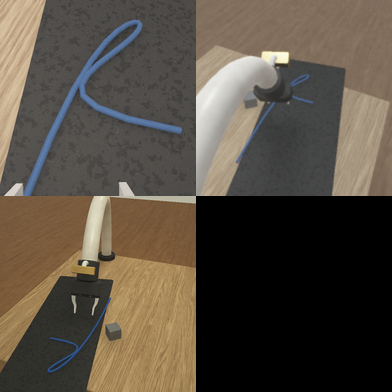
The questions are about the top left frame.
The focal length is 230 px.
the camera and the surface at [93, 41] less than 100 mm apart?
Nope.
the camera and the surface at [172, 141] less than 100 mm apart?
Nope.
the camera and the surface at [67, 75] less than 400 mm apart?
Yep.
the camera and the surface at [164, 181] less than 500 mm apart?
Yep.
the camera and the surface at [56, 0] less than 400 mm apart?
Yep.
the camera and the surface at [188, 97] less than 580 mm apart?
Yep.
